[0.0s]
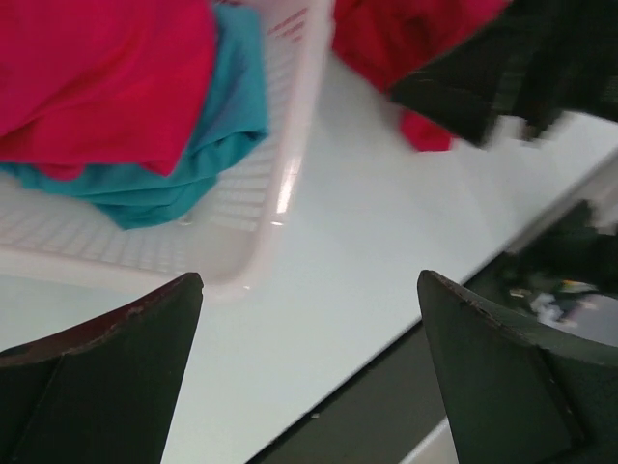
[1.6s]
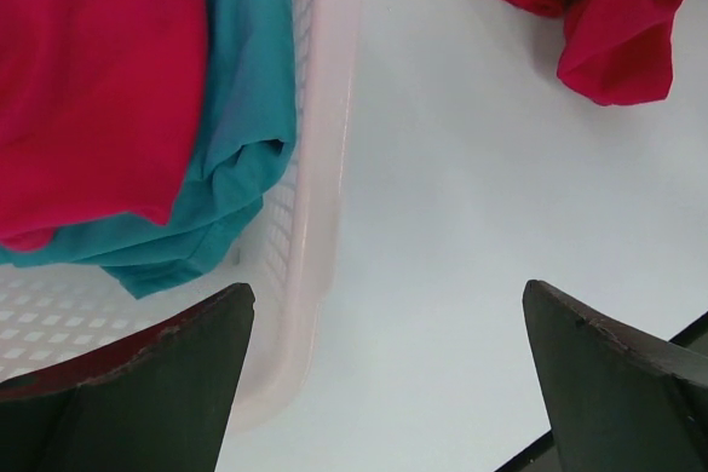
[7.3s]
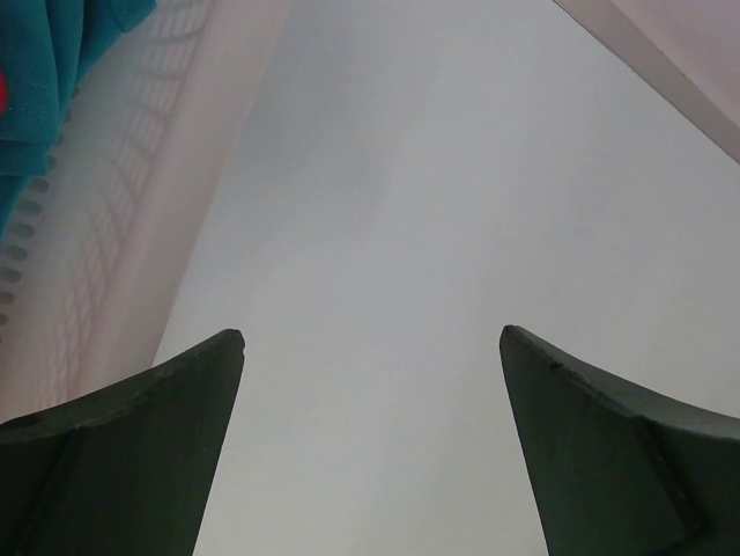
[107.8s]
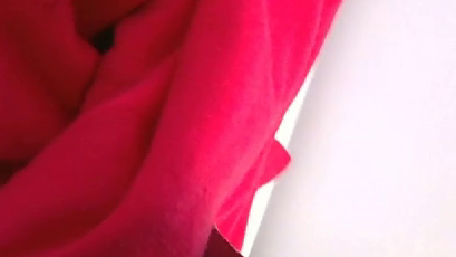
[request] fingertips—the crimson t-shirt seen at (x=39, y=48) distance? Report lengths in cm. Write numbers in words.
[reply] seven centimetres
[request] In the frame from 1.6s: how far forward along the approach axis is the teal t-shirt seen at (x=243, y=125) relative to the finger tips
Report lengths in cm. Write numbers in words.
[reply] nine centimetres
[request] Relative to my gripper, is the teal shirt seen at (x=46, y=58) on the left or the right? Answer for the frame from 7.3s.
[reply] left
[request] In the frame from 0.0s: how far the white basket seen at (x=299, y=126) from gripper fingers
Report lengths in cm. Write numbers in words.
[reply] fifteen centimetres
